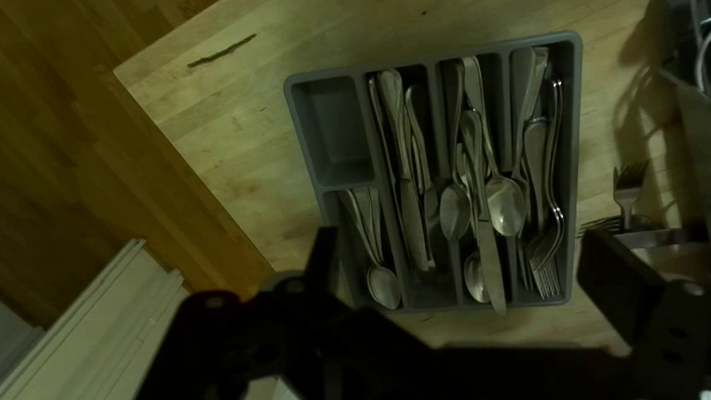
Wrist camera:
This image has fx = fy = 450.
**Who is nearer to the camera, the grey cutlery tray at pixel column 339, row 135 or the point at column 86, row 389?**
the grey cutlery tray at pixel column 339, row 135

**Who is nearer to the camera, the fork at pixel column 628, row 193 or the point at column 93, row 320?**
the fork at pixel column 628, row 193

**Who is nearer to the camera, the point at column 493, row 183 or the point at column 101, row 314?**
the point at column 493, row 183

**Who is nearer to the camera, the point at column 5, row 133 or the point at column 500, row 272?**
the point at column 500, row 272

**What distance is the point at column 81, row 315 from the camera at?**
155 cm

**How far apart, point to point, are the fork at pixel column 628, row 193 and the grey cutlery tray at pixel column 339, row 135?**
31 cm

